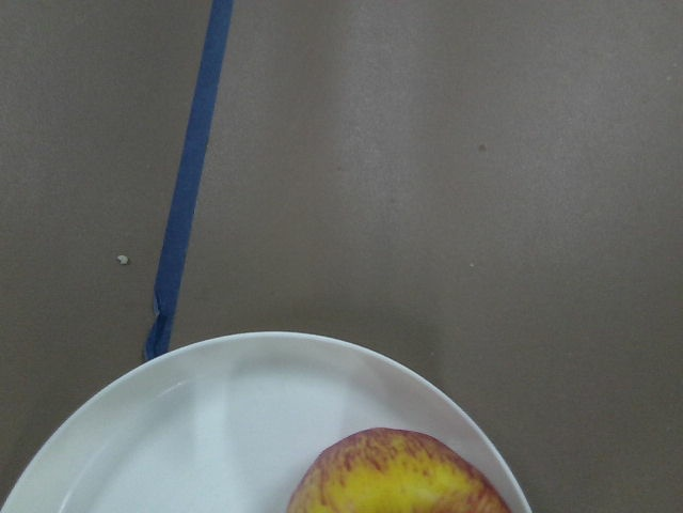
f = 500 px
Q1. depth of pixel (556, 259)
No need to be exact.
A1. It's about 0.20 m away.

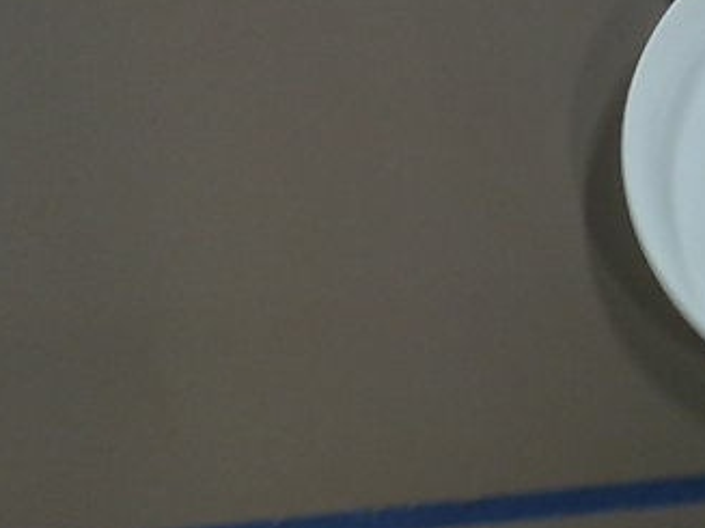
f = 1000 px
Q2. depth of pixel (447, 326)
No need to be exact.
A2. It's about 0.36 m away.

